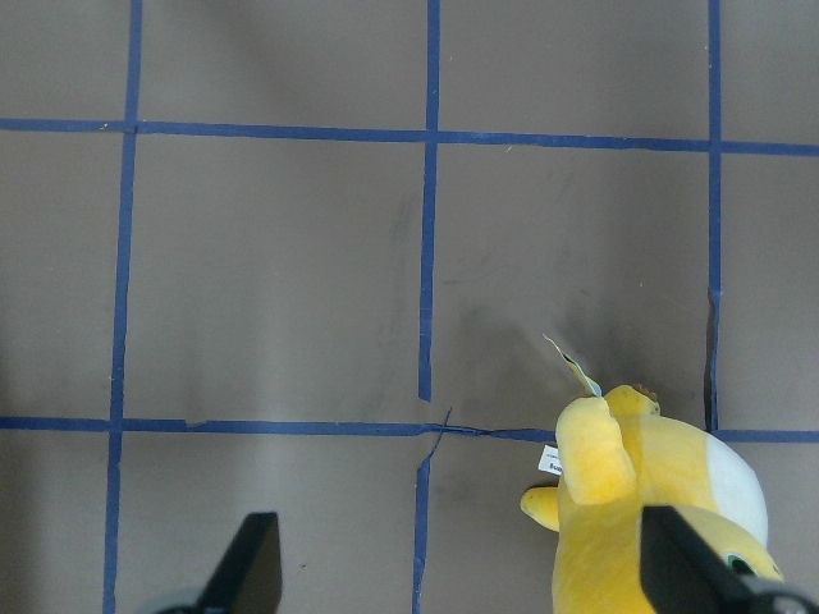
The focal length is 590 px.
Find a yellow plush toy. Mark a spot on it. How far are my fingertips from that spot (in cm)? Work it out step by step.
Where the fingertips would meet: pixel (456, 522), depth ≈ 16.0 cm
Yellow plush toy: pixel (630, 459), depth ≈ 36.1 cm
Forward = object depth - fingertip depth = 36.1 - 16.0 = 20.1 cm
Right of the fingertips ≈ 12.1 cm
Down from the fingertips ≈ 3.4 cm
Straight-line distance = √(forward² + right² + down²) = √(20.1² + 12.1² + 3.4²) = 23.7 cm
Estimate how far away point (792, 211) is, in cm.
48.9
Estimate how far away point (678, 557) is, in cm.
12.4
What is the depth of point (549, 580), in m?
0.472
